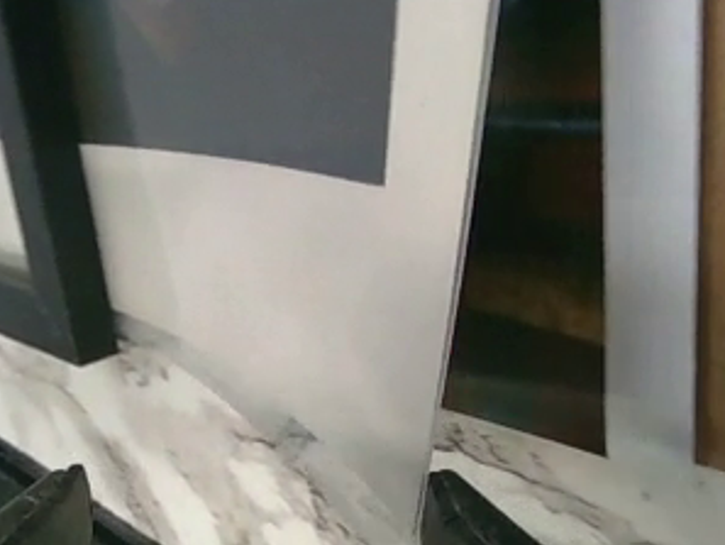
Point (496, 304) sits 18.1 cm from the camera.
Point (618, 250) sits 15.9 cm from the camera.
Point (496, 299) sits 18.1 cm from the camera.
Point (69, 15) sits 26.6 cm from the camera.
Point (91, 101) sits 26.9 cm from the camera.
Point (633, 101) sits 15.1 cm from the camera.
